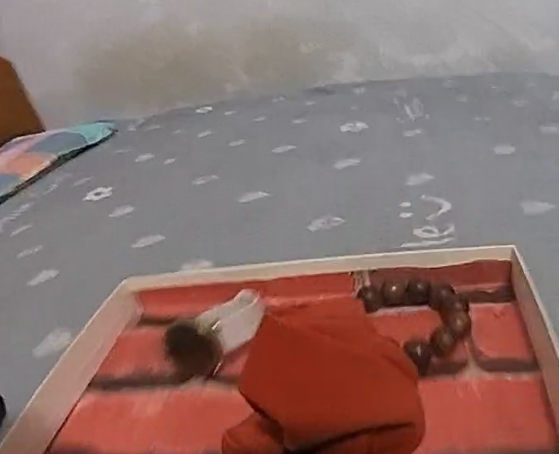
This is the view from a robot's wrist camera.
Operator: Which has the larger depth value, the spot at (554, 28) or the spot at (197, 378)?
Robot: spot at (554, 28)
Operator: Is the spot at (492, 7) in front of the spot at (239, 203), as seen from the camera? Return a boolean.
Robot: False
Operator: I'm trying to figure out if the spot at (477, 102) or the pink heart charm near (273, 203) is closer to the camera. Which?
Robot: Can't see any pink heart charm.
